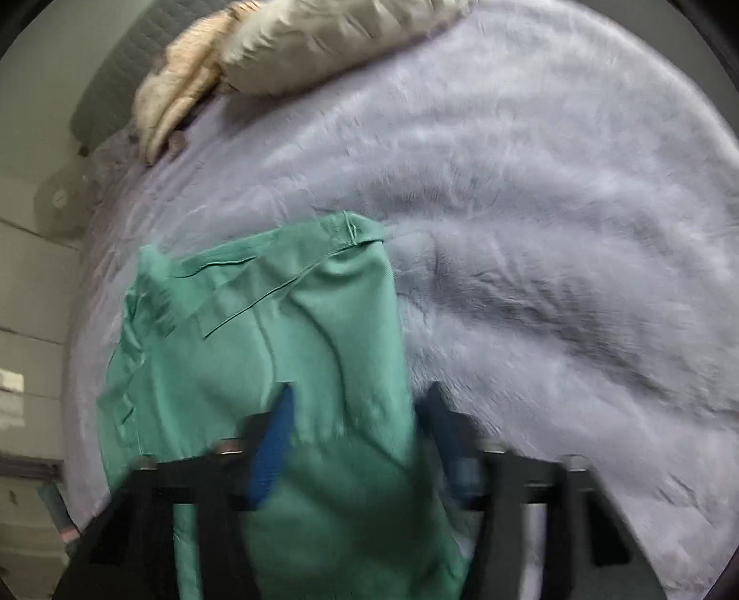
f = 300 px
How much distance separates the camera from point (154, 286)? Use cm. 22.0 cm.
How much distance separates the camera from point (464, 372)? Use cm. 12.3 cm.
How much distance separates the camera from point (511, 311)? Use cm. 11.8 cm.
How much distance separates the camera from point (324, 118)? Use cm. 22.3 cm.
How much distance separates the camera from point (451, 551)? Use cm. 9.2 cm.
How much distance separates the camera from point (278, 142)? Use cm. 24.4 cm.
